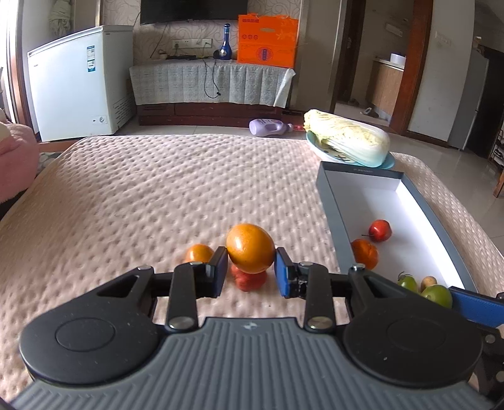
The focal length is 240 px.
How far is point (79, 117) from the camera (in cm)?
139.2
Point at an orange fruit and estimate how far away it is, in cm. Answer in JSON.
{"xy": [251, 248], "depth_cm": 13.8}
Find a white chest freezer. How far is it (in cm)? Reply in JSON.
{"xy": [79, 74], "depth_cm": 118.3}
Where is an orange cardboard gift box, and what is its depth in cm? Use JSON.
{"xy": [266, 39], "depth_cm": 135.8}
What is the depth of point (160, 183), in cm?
35.7
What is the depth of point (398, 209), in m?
0.347
